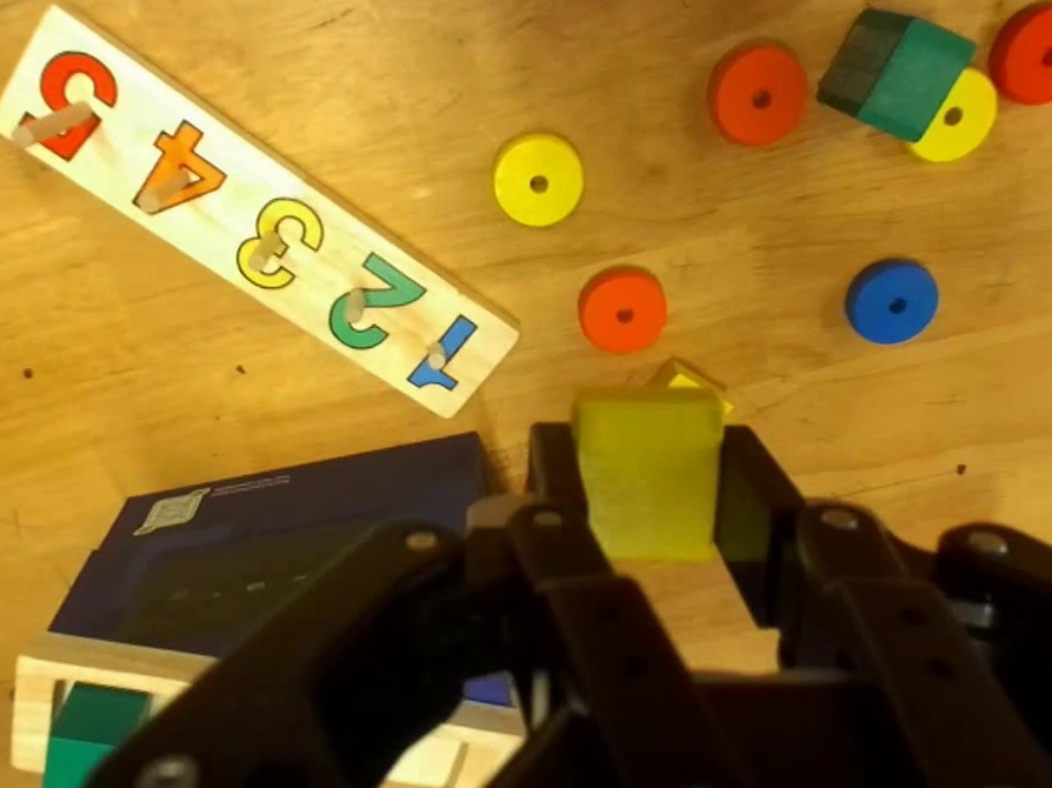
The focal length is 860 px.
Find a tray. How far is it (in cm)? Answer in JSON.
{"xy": [32, 712], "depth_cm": 28.5}
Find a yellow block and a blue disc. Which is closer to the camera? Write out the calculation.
Yellow block: at (651, 475), depth ~ 16.2 cm
Blue disc: at (891, 301), depth ~ 37.6 cm
Comparison: 16.2 < 37.6
Answer: yellow block
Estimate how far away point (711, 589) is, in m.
0.454
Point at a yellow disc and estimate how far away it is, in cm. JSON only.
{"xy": [537, 179], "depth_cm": 35.0}
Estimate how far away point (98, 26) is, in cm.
32.0
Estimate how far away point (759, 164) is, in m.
0.356
